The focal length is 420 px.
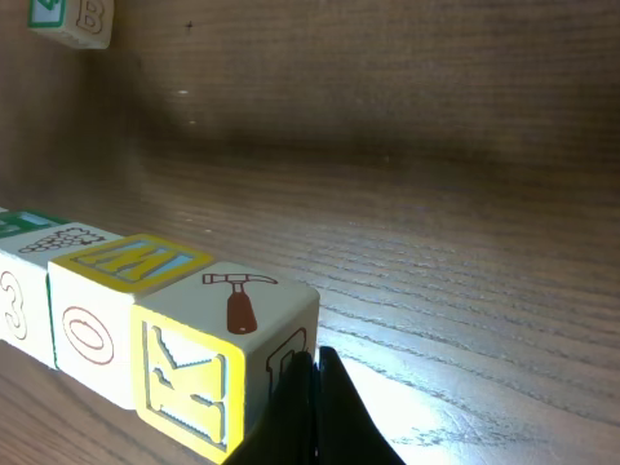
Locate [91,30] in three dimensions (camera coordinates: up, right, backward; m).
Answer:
(0.112, -0.121, -0.226)

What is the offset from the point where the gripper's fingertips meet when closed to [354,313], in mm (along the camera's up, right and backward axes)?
(-2, 22, -94)

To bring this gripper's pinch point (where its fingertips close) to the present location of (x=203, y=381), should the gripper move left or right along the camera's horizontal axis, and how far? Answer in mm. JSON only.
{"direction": "left", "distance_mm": 20}

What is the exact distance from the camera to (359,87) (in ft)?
0.608

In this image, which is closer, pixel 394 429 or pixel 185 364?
pixel 185 364

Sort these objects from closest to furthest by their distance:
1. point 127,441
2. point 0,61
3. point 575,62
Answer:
point 575,62
point 127,441
point 0,61

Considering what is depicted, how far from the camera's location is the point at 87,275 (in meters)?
0.099

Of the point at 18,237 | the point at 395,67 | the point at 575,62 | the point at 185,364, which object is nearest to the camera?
the point at 185,364

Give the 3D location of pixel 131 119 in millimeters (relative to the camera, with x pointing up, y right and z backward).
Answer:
(64, -102, -236)

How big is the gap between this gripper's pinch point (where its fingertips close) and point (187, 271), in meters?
0.041

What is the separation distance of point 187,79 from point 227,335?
17.8cm

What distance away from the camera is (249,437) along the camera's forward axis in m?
0.059

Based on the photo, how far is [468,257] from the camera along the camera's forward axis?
0.559ft

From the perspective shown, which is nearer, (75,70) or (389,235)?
(389,235)

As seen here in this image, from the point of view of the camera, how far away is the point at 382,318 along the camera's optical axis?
184 millimetres

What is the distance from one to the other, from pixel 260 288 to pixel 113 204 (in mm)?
177

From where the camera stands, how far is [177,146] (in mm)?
224

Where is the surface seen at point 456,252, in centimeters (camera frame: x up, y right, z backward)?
(-0.8, 6.0, -17.2)

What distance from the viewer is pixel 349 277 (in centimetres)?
19.0

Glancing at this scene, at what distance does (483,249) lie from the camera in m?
0.168

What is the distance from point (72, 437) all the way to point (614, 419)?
0.950 ft

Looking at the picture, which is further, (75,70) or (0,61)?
(0,61)

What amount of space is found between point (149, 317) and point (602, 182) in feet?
0.518

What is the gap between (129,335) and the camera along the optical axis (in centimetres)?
9.3

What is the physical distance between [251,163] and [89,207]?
0.114m

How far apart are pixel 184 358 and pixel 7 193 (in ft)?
0.887

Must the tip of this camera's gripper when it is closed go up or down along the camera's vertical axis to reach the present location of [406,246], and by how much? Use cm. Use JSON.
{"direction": "up", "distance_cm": 2.9}
